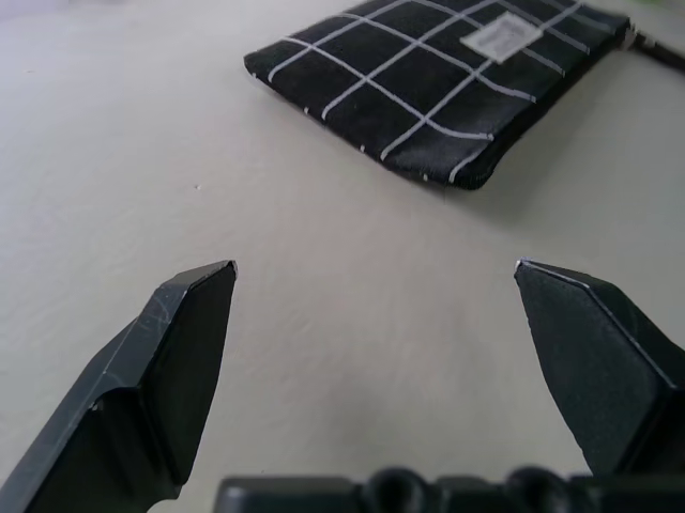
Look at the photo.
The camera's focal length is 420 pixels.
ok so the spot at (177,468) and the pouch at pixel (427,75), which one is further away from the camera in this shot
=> The pouch at pixel (427,75)
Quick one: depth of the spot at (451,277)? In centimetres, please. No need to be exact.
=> About 17 centimetres
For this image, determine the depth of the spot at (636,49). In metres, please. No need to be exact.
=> About 0.31 metres
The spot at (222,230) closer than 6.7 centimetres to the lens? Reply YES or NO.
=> NO
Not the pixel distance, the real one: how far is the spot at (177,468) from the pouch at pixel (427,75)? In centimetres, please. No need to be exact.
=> About 21 centimetres
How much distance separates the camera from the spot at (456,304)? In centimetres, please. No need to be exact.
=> About 16 centimetres
